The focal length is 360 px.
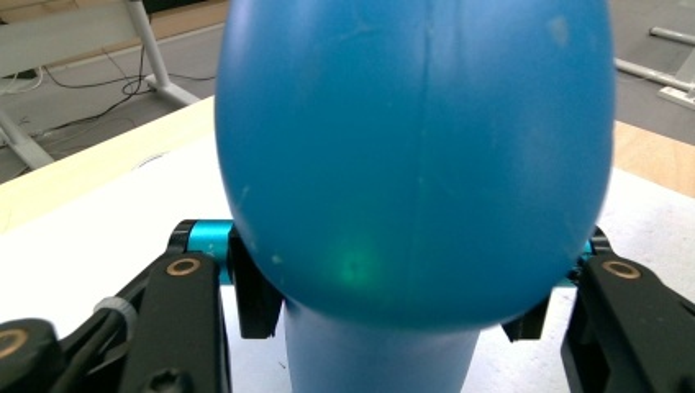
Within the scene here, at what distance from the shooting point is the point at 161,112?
60.85 inches

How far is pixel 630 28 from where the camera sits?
2.38 m

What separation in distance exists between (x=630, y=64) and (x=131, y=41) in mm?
2757

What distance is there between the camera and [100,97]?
1630mm

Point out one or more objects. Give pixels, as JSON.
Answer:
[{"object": "bottle", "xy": [413, 164]}]

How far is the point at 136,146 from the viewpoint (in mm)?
320

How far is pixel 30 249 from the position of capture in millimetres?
212

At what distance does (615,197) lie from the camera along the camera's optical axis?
25.2 centimetres

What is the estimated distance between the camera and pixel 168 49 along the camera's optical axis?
209.6 cm

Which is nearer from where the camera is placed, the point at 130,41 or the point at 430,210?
the point at 430,210

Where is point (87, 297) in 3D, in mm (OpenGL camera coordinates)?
(-140, -54, -189)

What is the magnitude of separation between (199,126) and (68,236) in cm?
15.5

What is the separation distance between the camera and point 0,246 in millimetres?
213

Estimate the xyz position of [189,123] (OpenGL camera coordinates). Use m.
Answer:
(-0.154, 0.071, -0.344)

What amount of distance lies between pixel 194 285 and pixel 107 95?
1973 millimetres

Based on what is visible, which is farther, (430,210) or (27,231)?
(27,231)

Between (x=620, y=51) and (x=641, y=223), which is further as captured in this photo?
(x=620, y=51)

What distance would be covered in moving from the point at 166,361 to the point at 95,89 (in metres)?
2.08
